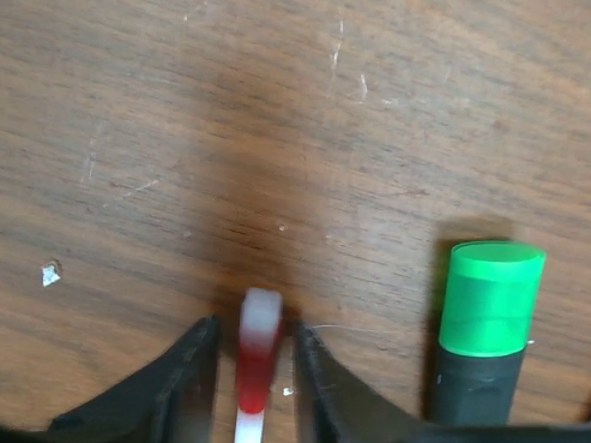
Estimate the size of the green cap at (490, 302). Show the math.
Real span ~ 3.5 cm
Endpoints: (483, 357), (500, 241)
Apparent span = sqrt((500 - 483)**2 + (357 - 241)**2) = 117 px
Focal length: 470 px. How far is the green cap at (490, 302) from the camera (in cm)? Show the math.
Distance from the camera = focal length * real span / apparent span = 470 * 3.5 / 117 = 14.1 cm
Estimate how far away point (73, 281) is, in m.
0.147
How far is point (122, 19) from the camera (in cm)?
12.0
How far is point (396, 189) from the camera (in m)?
0.139
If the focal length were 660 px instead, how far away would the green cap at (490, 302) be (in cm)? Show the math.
Distance from the camera = focal length * real span / apparent span = 660 * 3.5 / 117 = 19.7 cm
